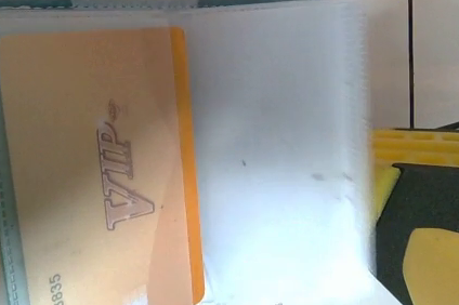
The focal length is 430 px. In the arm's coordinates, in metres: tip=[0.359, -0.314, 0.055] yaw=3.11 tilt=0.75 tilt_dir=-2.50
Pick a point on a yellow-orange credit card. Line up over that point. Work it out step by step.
Yellow-orange credit card: at (95, 176)
Spot straight below the gripper: (141, 219)
Gap right in the picture ≈ -0.013 m
Gap up in the picture ≈ 0.013 m
Picture right, in the arm's axes = (cos(yaw), sin(yaw)) = (cos(3.11), sin(3.11)) = (-1.000, 0.032)
Picture up, in the arm's axes = (-sin(yaw), cos(yaw)) = (-0.032, -1.000)
Move = gap right × picture right + gap up × picture up = -0.013 × (-1.000, 0.032) + 0.013 × (-0.032, -1.000) = (0.013, -0.013) m
Goal = tip + move = (0.359, -0.314) + (0.013, -0.013) = (0.372, -0.327) m
Length of the move = √(0.013² + (-0.013)²) = 0.018 m
Lined up to begin with (within 0.02 m)? 0.018 < 0.02, so yes
